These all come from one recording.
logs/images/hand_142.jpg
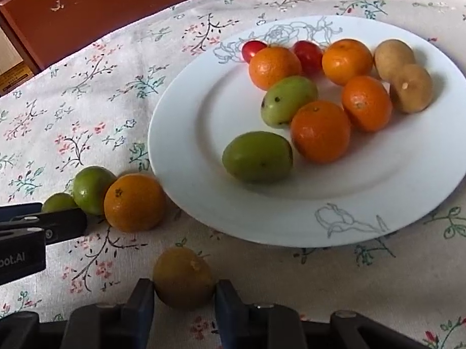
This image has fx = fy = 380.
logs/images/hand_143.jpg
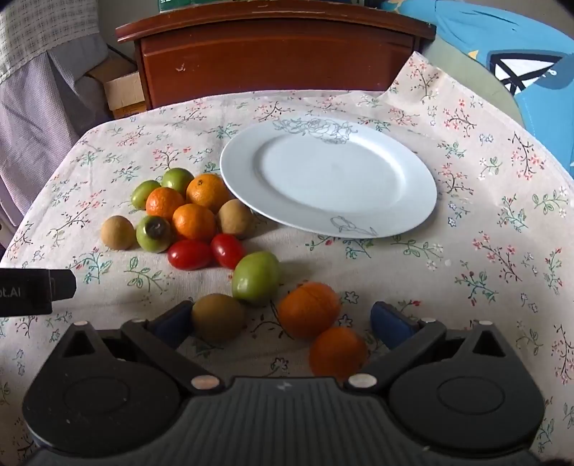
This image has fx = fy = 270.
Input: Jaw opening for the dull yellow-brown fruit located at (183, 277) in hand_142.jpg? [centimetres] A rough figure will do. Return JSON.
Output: {"answer_cm": 3}
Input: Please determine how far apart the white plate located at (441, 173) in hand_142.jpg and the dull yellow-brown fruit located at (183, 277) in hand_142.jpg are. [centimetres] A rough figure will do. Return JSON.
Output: {"answer_cm": 13}
